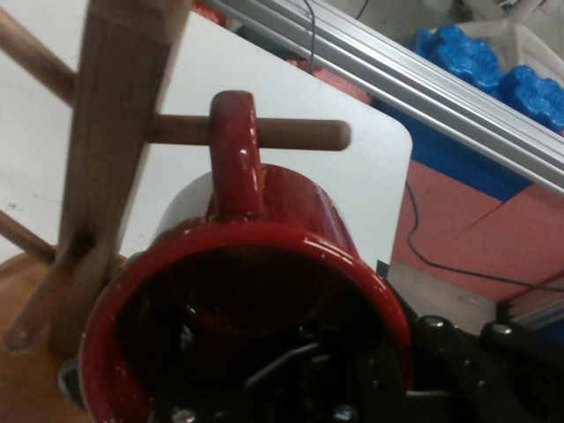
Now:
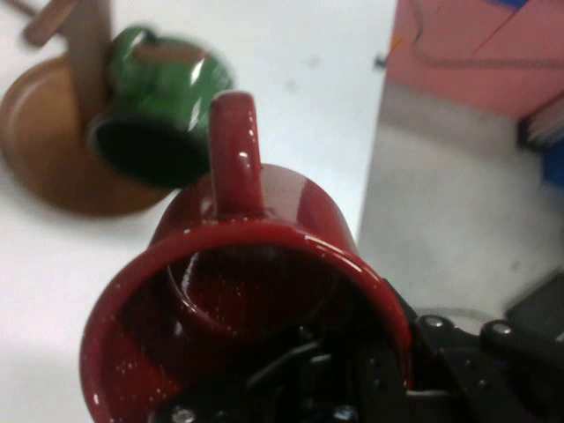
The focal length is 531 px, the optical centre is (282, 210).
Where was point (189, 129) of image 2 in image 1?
hidden
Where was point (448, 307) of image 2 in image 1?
out of view
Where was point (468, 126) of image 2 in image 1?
[448, 304]
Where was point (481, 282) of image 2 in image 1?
out of view
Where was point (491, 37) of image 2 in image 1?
[474, 225]
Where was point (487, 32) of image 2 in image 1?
[471, 220]
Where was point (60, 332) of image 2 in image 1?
out of view
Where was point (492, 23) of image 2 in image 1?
[476, 213]
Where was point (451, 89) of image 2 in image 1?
[432, 266]
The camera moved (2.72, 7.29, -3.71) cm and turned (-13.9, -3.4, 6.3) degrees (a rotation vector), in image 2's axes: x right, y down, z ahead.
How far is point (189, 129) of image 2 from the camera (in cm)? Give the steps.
Same point in image 1: hidden, so can't triangulate
Depth by eye ≈ 32.9 cm
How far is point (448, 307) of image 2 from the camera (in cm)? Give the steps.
Same point in image 1: out of view, so can't triangulate
Depth by eye ≈ 114.8 cm
